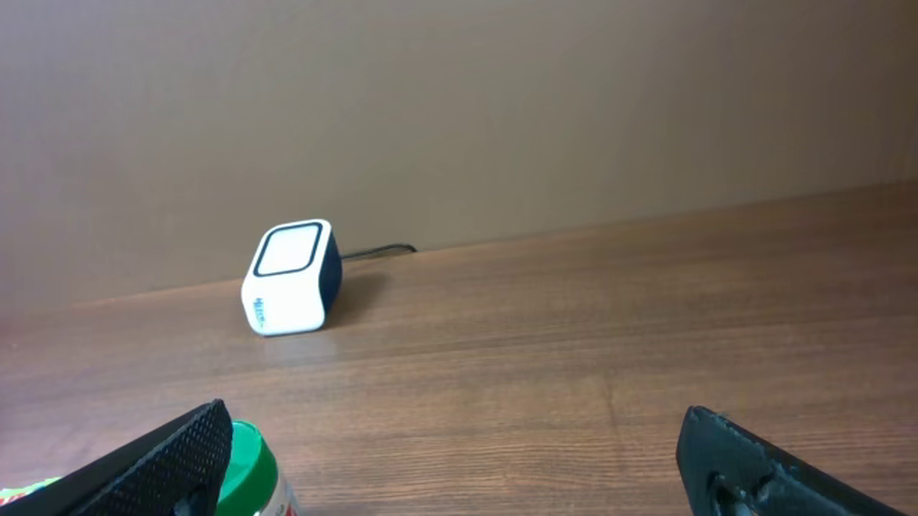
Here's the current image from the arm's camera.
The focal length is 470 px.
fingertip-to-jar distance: 18 centimetres
